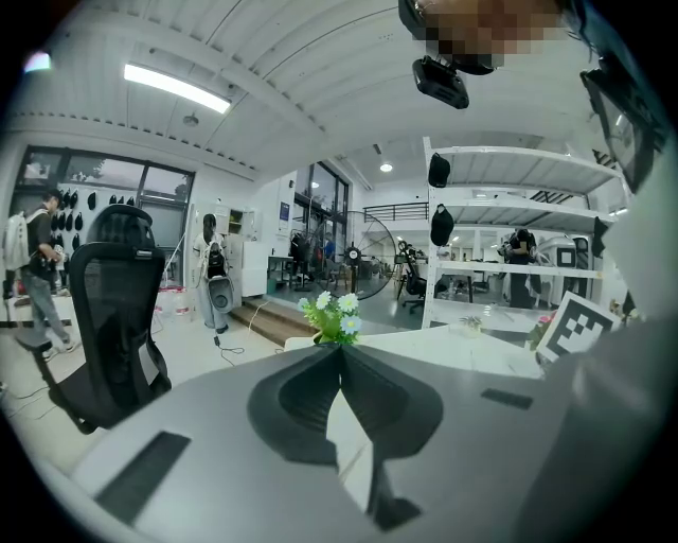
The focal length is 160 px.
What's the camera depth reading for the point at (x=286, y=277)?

Roughly 3.90m from the viewpoint.

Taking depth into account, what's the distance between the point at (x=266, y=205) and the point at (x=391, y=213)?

They're about 5.68m apart.

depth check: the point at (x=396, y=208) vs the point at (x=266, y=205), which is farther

It's the point at (x=396, y=208).

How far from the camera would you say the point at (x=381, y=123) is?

1.56m from the camera.

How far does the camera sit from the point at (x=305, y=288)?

3.60m.

